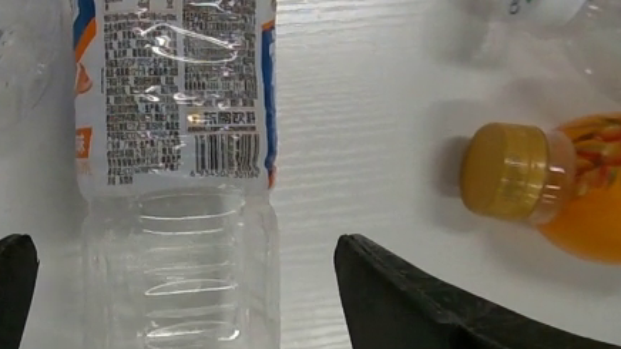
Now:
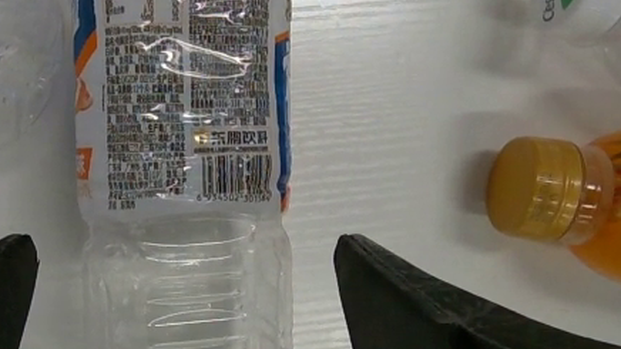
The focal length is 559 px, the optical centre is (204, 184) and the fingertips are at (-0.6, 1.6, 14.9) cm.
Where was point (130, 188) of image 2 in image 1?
[128, 165]
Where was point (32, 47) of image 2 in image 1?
[33, 35]
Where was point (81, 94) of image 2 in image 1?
[81, 78]
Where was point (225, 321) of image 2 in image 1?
[217, 290]
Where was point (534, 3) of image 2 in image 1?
out of view
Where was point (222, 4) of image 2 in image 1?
out of view
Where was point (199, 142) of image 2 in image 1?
[193, 122]
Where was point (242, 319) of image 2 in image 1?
[233, 289]
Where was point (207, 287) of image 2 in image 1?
[200, 258]
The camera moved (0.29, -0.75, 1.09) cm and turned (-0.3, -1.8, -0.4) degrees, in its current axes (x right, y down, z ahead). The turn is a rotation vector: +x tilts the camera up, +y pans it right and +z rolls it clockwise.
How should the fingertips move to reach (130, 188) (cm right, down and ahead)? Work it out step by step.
Match in image 1: (128, 165)
Lens distortion: small
Without the rotation = (128, 165) rotated by (0.3, 1.8, 0.4) degrees = (146, 162)
Parallax in y = 162 - 188 = -26 px
Pixels from centre = 162 - 184 = -22 px
Depth = (focal length * move down - pixels from centre * move ahead) / parallax = (559 * (-0.75) - (-22) * 1.09) / (-26) = (-419.25 - (-23.98)) / (-26) = -395.27 / (-26) = 15.2 cm
Right of the camera = (x - centre x) * depth / focal length = (130 - 204) * 15.2 / 559 = -2.0 cm
Down from the camera = (y - centre y) * depth / focal length = (188 - 184) * 15.2 / 559 = 0.1 cm
Offset = (right, down, depth) - fingertips = (-2.0, 0.1, 15.2) - (-0.6, 1.6, 14.9) = (-1.4, -1.5, 0.3) cm
Is that point where the fingertips would close? maybe
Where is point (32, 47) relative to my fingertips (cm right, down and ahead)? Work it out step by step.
Match in image 1: (33, 35)
Lens distortion: small
Without the rotation = (33, 35) rotated by (0.3, 1.8, 0.4) degrees = (53, 32)
Parallax in x = 53 - 32 = 21 px
Pixels from centre = 53 - 204 = -151 px
Depth = (focal length * move right - pixels from centre * move ahead) / parallax = (559 * 0.29 - (-151) * 1.09) / 21 = (162.11 - (-164.59)) / 21 = 326.7 / 21 = 15.6 cm
Right of the camera = (x - centre x) * depth / focal length = (32 - 204) * 15.6 / 559 = -4.8 cm
Down from the camera = (y - centre y) * depth / focal length = (47 - 184) * 15.6 / 559 = -3.8 cm
Offset = (right, down, depth) - fingertips = (-4.8, -3.8, 15.6) - (-0.6, 1.6, 14.9) = (-4.2, -5.4, 0.7) cm
Is that point where the fingertips would close? no
